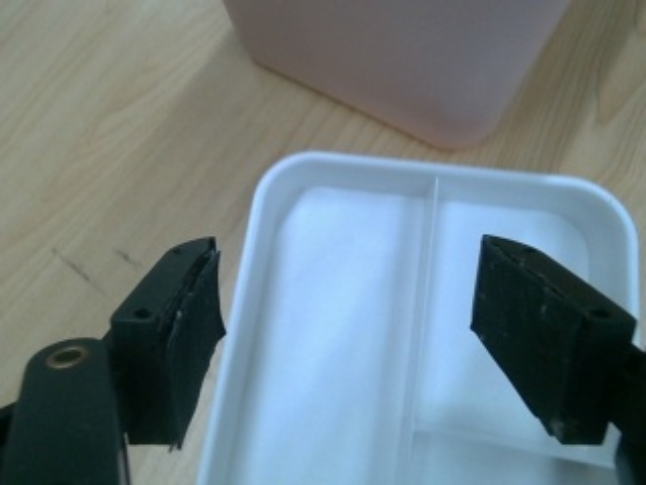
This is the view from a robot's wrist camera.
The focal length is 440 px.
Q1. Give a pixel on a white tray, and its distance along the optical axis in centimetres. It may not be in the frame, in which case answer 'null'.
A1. (277, 203), 22cm

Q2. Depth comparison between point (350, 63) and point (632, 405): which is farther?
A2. point (350, 63)

